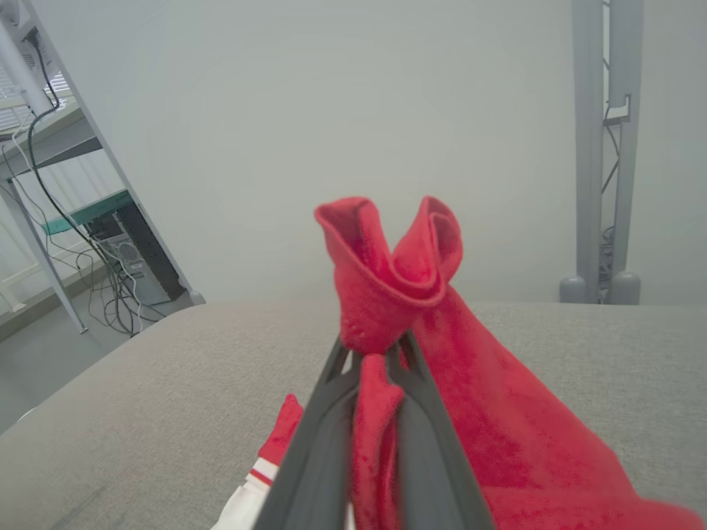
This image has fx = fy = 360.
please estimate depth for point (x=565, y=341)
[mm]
Close to 291mm.
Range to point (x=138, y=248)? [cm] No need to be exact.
Roughly 168cm.
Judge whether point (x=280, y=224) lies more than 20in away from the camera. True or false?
True
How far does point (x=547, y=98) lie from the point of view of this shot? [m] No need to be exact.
0.49m or so.
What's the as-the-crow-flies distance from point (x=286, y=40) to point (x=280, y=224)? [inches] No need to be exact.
I'd say 13in.
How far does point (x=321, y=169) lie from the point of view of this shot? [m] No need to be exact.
0.70m from the camera.
